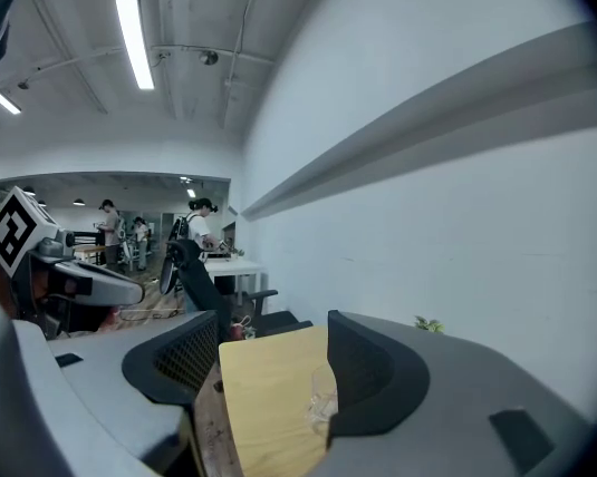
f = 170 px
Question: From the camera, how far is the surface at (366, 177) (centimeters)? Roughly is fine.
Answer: About 73 cm.

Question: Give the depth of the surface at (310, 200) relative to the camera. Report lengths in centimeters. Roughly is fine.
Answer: The depth is 114 cm.

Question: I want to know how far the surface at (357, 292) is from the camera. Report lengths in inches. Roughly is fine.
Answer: I'd estimate 31 in.

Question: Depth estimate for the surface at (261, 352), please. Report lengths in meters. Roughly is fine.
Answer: It's 0.47 m away.

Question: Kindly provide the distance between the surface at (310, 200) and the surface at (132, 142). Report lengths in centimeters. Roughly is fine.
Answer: The distance is about 322 cm.

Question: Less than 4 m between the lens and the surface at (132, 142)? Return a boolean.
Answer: True

